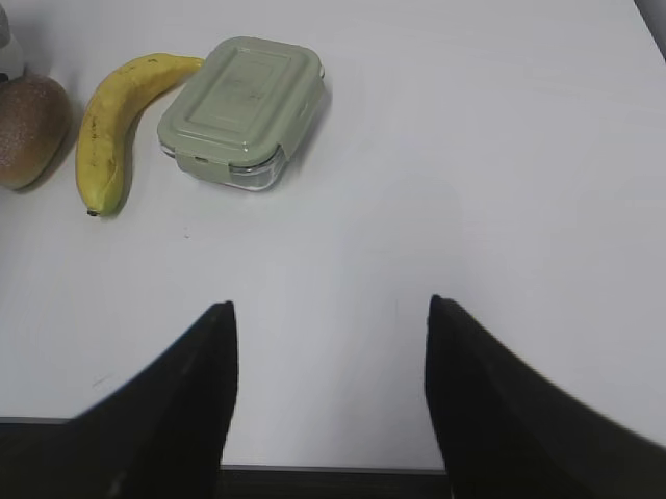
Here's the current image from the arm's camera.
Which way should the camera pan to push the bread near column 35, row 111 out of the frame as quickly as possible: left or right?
right
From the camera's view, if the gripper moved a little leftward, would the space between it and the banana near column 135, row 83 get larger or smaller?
smaller
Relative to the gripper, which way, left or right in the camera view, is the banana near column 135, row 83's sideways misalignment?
left
